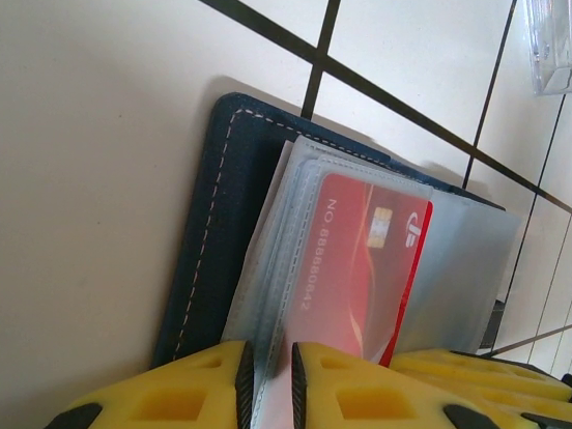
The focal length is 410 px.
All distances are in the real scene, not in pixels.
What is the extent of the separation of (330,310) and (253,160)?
0.044 meters

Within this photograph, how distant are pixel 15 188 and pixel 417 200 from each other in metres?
0.100

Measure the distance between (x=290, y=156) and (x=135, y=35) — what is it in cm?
3.7

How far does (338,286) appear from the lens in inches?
4.06

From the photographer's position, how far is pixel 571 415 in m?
0.118

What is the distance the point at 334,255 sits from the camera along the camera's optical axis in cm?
9.9

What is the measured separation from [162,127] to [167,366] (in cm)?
4.5

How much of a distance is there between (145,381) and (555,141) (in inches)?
10.36

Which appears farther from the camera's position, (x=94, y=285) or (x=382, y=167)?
(x=382, y=167)

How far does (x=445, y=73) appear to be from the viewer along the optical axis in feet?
0.460

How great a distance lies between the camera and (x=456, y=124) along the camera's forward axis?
15.4cm

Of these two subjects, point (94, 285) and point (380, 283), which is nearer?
point (94, 285)

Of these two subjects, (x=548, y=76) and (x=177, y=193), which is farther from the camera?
(x=548, y=76)

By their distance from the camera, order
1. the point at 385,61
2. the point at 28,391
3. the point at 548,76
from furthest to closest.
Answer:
the point at 548,76 → the point at 385,61 → the point at 28,391

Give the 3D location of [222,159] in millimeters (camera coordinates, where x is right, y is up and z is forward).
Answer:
(-12, 11, 79)

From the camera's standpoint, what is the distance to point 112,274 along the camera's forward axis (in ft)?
0.242

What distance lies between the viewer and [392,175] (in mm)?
110

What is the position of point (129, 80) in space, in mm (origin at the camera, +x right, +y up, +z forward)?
(-27, 23, 68)

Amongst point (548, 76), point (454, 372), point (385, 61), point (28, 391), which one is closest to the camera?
point (28, 391)

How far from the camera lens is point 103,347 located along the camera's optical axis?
0.248 feet

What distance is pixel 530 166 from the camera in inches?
8.78

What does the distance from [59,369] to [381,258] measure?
8.1 cm

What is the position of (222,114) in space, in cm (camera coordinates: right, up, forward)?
(-1.2, 1.9, 7.9)
